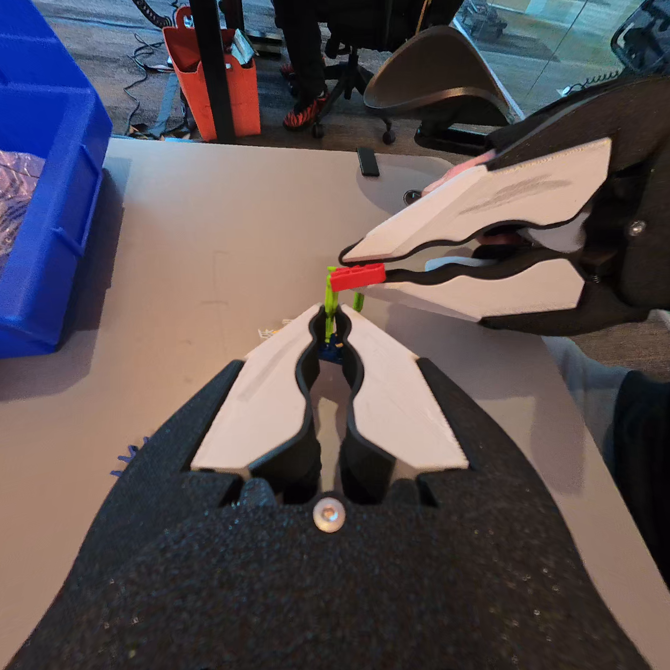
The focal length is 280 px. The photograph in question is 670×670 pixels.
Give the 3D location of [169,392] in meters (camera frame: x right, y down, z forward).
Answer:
(-0.104, 0.036, 0.176)

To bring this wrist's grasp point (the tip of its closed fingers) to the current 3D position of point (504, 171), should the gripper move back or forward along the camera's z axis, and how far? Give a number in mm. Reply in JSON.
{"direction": "back", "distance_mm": 50}

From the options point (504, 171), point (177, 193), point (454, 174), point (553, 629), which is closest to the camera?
point (553, 629)

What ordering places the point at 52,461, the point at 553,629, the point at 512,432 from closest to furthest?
the point at 553,629, the point at 52,461, the point at 512,432

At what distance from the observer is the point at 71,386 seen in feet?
0.56

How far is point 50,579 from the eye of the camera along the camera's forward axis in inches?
5.19

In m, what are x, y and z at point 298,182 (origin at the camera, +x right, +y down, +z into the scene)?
(-0.036, -0.151, 0.278)

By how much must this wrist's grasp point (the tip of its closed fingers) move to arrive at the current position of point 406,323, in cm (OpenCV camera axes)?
(5.6, 0.6, 7.2)

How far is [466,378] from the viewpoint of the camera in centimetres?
21.0

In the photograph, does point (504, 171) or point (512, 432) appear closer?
point (504, 171)

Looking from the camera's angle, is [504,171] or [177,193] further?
[177,193]

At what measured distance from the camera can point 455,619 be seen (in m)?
0.04

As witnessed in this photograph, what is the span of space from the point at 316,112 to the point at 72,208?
5.461 ft

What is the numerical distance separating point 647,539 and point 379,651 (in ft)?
1.32

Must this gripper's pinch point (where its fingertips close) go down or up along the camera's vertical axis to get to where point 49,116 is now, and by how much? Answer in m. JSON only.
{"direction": "up", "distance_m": 0.152}

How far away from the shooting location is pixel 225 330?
0.20 m

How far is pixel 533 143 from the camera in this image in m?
0.10

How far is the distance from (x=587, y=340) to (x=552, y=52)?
10.317 ft

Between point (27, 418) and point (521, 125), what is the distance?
0.28m

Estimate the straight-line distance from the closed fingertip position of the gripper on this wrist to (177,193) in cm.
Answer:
20.2

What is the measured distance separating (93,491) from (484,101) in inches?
13.43

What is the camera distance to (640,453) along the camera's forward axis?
0.31m

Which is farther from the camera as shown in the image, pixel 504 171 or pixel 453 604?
pixel 504 171

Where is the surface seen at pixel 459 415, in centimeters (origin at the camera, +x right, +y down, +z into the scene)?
(3.3, 2.2, 7.5)

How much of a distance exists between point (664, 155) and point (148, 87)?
7.102ft

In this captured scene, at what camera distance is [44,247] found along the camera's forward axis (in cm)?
15.1

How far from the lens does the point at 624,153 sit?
0.10 m
